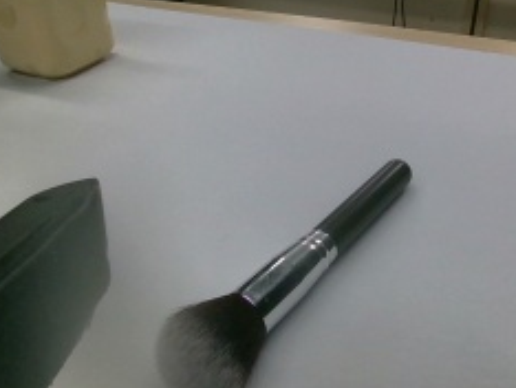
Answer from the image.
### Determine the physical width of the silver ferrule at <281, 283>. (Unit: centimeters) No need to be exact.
2 centimeters

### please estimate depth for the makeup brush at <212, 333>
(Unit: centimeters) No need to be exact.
16 centimeters

